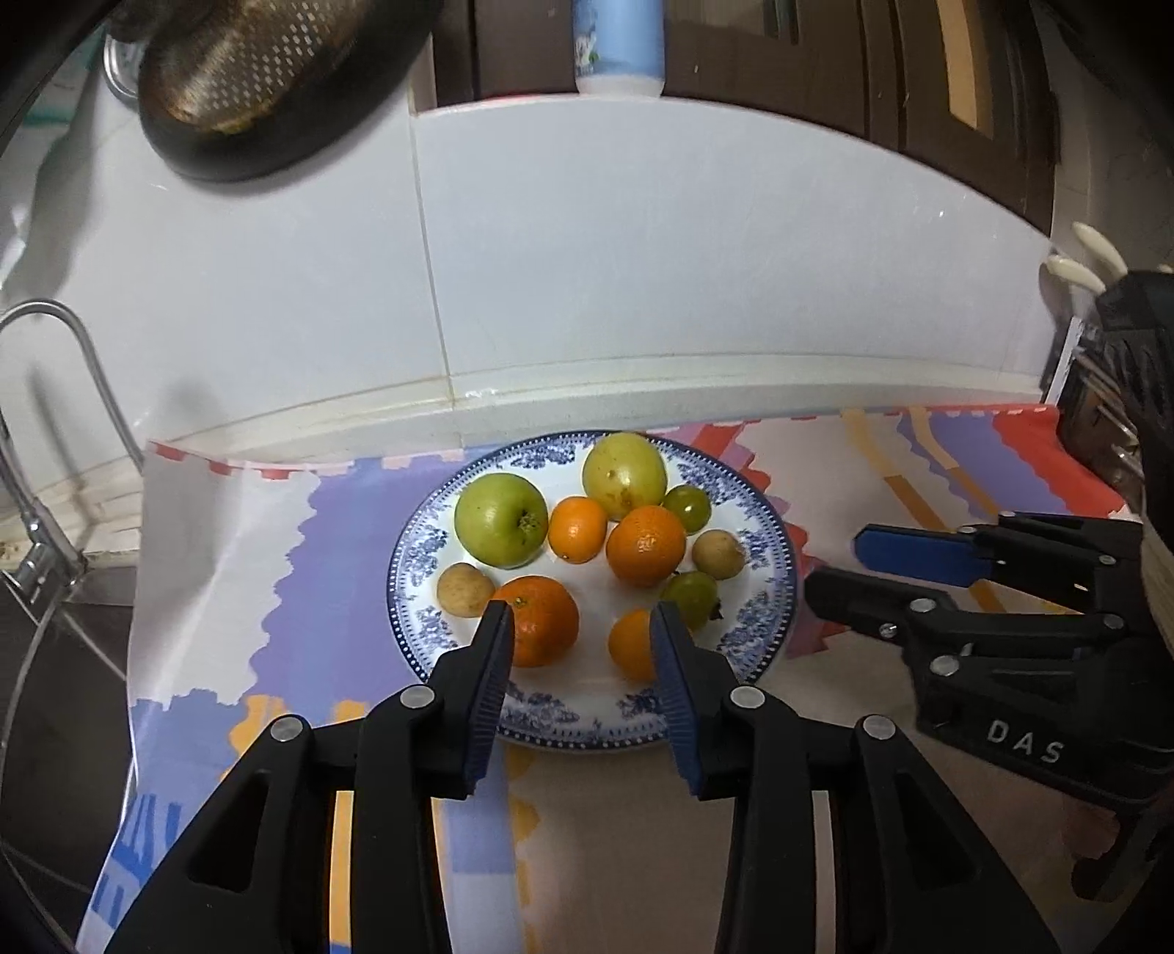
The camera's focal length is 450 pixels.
Query: The patterned cloth near (263, 568) is fixed in place; which horizontal direction should the plate near (572, 704) be shifted to reach it?
Result: left
Query: Could you check if the patterned cloth near (263, 568) is to the left or right of the green apple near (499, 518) in this image?
Result: left
Query: Is the green apple too wide to fit between gripper fingers opened all the way to 2.2 cm? True or false?
Result: true
Query: Vertically in the image, from the plate near (572, 704) to the green apple: up or down?
Result: up
